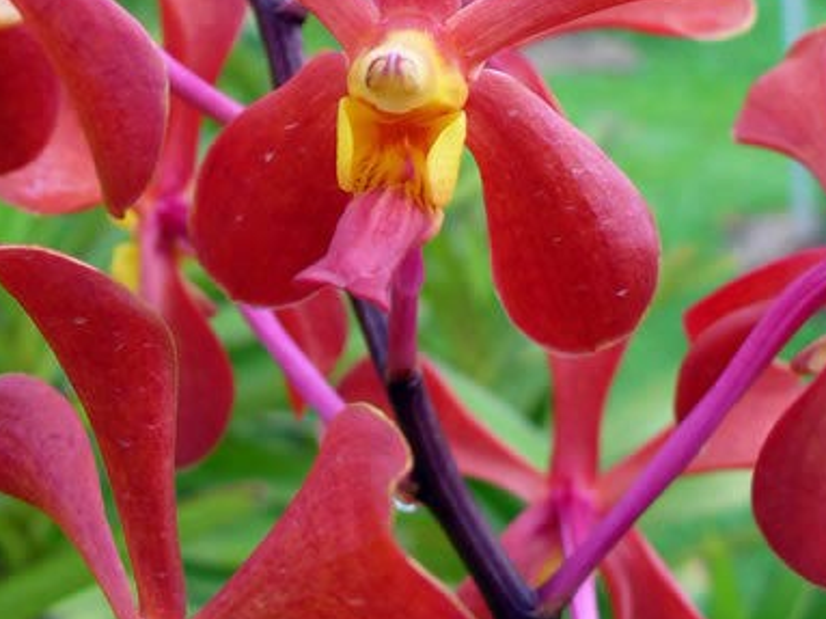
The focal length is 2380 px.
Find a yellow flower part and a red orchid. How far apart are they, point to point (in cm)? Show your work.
Yellow flower part: at (402, 119), depth ~ 18.5 cm
Red orchid: at (410, 29), depth ~ 19.0 cm
Gap across the image ~ 0.7 cm
Depth gap = 19.0 - 18.5 = 0.5 cm
Distance = sqrt(gap across the image**2 + depth gap**2) = sqrt(0.7**2 + 0.5**2) = 0.9 cm
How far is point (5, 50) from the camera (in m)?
0.213
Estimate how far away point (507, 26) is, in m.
0.189
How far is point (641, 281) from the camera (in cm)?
18.9
